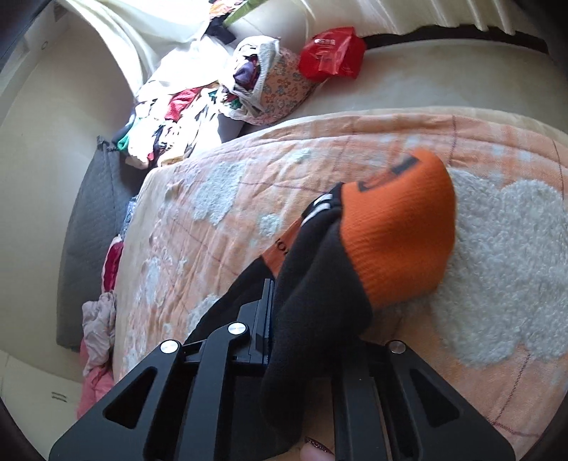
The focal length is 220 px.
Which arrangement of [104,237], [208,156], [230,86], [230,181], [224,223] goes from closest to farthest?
[224,223], [230,181], [208,156], [230,86], [104,237]

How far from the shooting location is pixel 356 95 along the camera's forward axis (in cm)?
85.4

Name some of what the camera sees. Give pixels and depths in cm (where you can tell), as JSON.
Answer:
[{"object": "blanket", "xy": [497, 266]}, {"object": "orange cuff", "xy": [398, 231], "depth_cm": 6.1}]

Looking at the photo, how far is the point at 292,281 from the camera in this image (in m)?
0.08

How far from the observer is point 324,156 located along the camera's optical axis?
0.15m

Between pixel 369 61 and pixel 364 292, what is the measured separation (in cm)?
133.0

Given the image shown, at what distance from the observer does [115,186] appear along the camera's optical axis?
1.48m

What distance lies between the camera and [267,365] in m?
0.07

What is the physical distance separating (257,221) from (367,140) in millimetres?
107

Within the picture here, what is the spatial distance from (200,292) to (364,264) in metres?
0.20

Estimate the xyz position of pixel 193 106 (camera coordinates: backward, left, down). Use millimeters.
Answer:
(-1236, 615, -878)

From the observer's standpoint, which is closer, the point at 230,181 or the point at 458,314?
the point at 458,314

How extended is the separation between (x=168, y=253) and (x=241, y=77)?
108.5cm

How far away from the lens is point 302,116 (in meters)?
1.08

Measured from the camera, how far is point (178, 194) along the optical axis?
1.386ft

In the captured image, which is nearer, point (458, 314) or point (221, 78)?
point (458, 314)

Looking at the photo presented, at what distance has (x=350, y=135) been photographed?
14.5 cm

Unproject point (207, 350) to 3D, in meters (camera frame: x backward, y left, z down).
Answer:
(-0.065, 0.026, 0.041)
